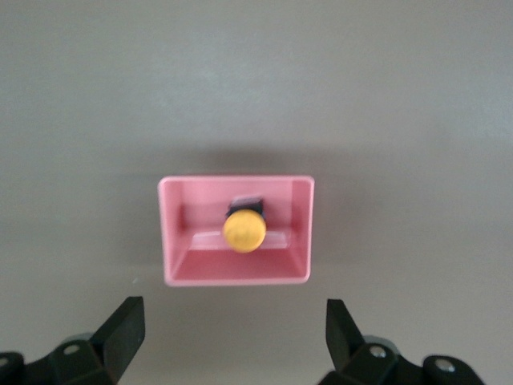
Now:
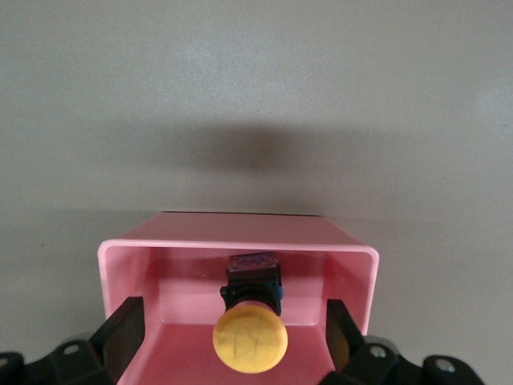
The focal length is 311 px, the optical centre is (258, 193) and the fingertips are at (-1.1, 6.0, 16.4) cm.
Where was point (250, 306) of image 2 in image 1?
[244, 210]
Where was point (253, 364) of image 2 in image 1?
[247, 244]
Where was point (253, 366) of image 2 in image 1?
[247, 246]
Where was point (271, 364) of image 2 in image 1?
[256, 244]
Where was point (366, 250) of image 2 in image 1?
[306, 178]
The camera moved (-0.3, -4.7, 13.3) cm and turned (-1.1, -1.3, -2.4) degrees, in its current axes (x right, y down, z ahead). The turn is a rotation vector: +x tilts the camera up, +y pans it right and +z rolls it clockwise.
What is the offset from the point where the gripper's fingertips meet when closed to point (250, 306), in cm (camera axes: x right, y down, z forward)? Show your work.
Same point in image 1: (244, 210)
Lens distortion: small
Corrected for the turn = (244, 210) rotated by (1.1, 1.3, 2.4) degrees = (250, 204)
Parallax in y = 204 - 306 = -102 px
Pixels from centre = 204 - 193 = 11 px
Depth = (focal length * move down - pixels from centre * move ahead) / parallax = (311 * (-4.7) - 11 * 13.3) / (-102) = (-1461.7 - 146.3) / (-102) = -1608 / (-102) = 15.8 cm
Right of the camera = (x - centre x) * depth / focal length = (250 - 258) * 15.8 / 311 = -0.4 cm
Down from the camera = (y - centre y) * depth / focal length = (306 - 193) * 15.8 / 311 = 5.7 cm
From the fingertips = (right, down, depth) - fingertips = (-0.4, 5.7, 15.8) - (-1.1, 6.0, 16.4) = (0.7, -0.3, -0.6) cm
Would the fingertips close on that exact spot? yes
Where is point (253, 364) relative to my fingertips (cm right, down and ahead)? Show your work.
Same point in image 1: (247, 244)
Lens distortion: small
Corrected for the turn = (247, 244) rotated by (1.1, 1.3, 2.4) degrees = (252, 238)
Parallax in y = 238 - 364 = -126 px
Pixels from centre = 238 - 193 = 45 px
Depth = (focal length * move down - pixels from centre * move ahead) / parallax = (311 * (-4.7) - 45 * 13.3) / (-126) = (-1461.7 - 598.5) / (-126) = -2060.2 / (-126) = 16.4 cm
Right of the camera = (x - centre x) * depth / focal length = (253 - 258) * 16.4 / 311 = -0.3 cm
Down from the camera = (y - centre y) * depth / focal length = (364 - 193) * 16.4 / 311 = 9.0 cm
From the fingertips = (right, down, depth) - fingertips = (-0.3, 9.0, 16.4) - (-1.1, 6.0, 16.4) = (0.8, 3.0, 0.0) cm
Would the fingertips close on that exact spot? no
